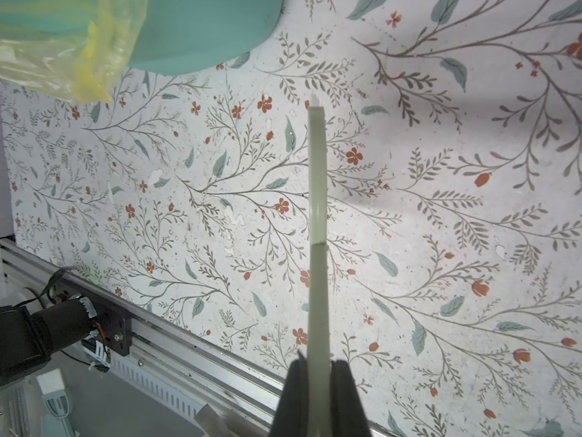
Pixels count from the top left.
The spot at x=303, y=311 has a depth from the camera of 11.8 in.
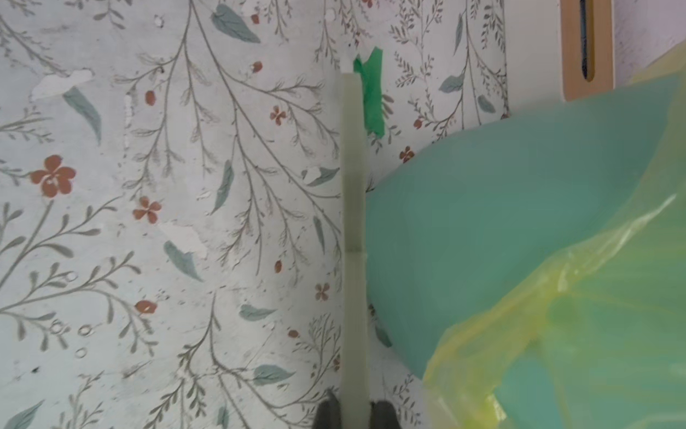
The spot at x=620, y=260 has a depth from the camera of 4.5 in.
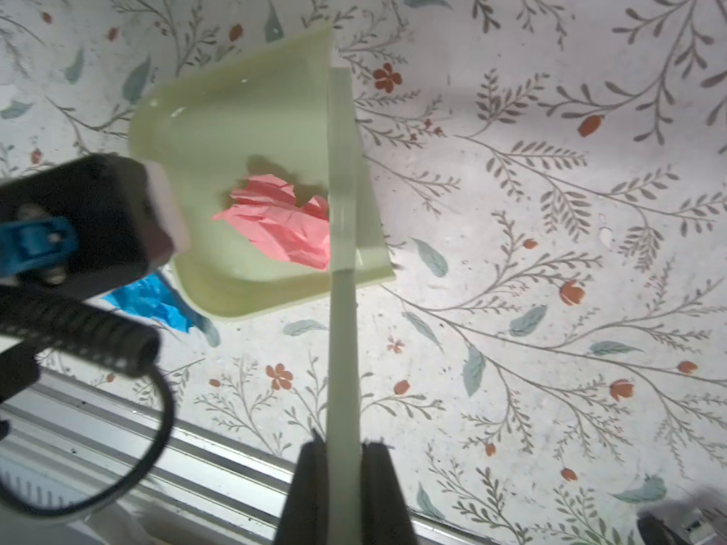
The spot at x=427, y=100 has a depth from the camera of 8.4 in.
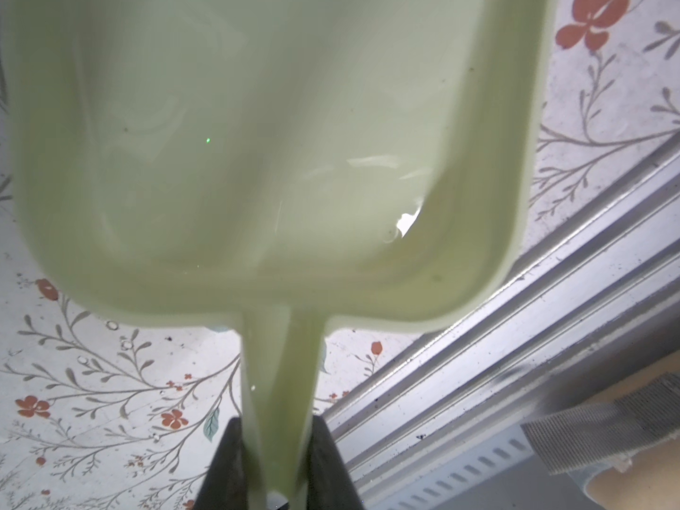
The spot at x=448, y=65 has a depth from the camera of 4.2 in.
